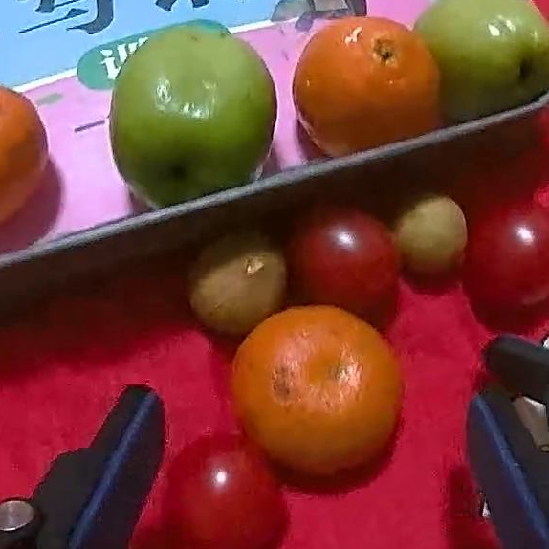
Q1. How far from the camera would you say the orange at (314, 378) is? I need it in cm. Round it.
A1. 13

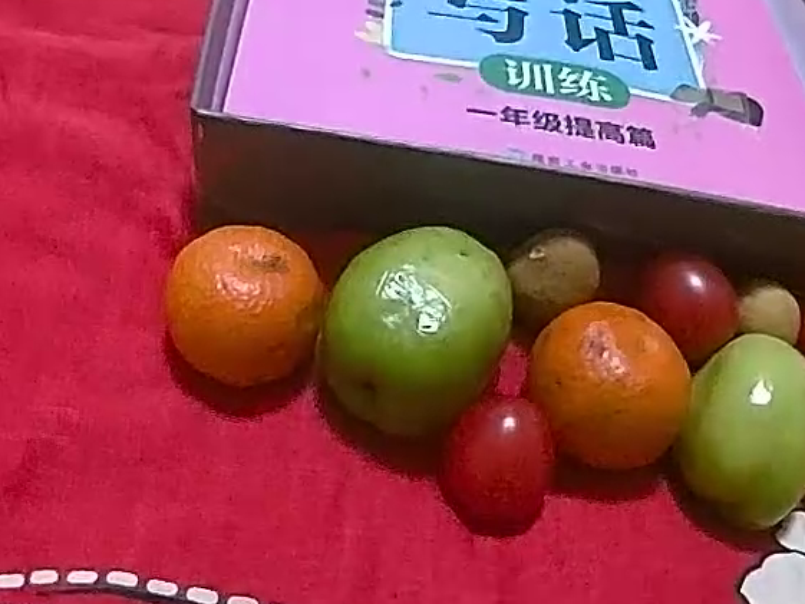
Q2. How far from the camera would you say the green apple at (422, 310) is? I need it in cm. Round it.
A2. 20

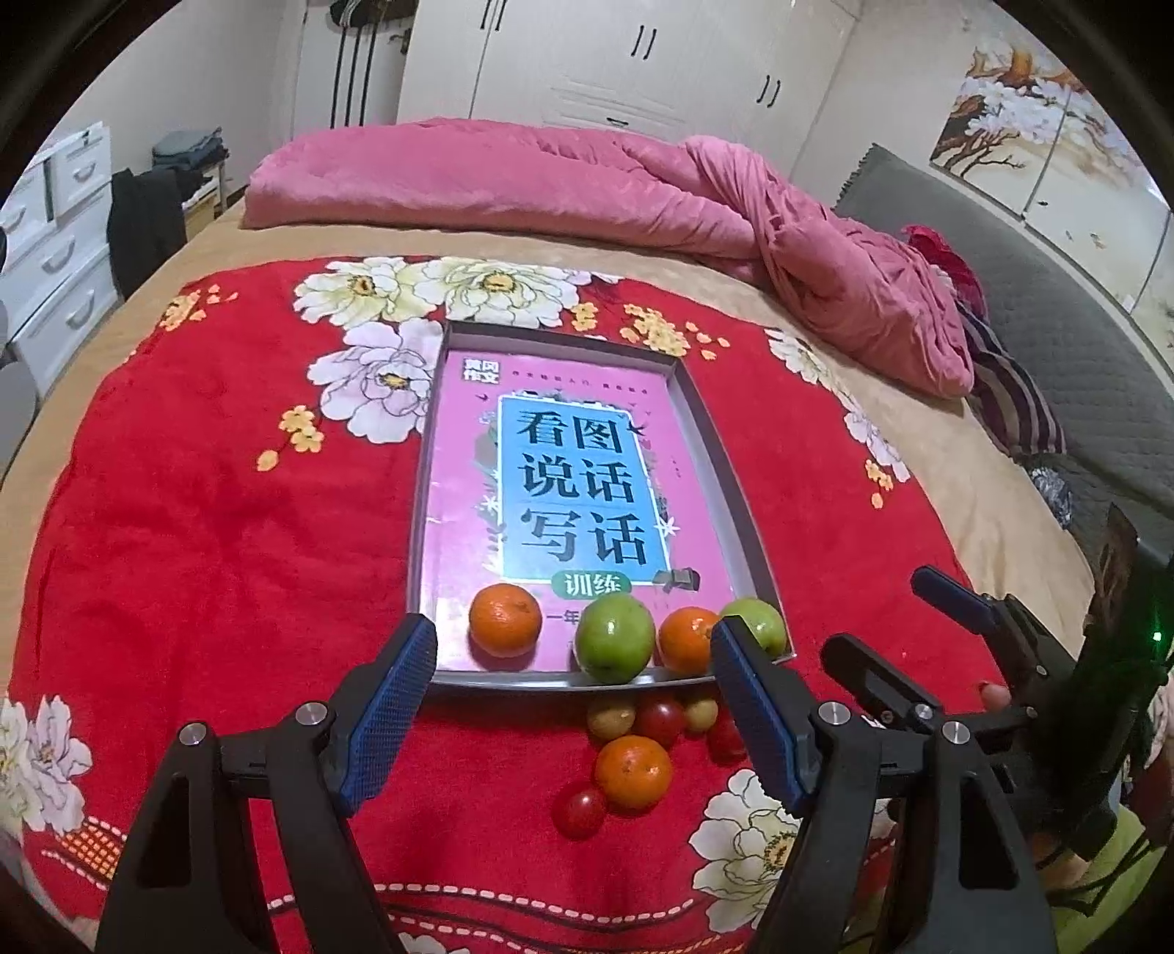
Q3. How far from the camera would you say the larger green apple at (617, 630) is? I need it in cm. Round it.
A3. 23

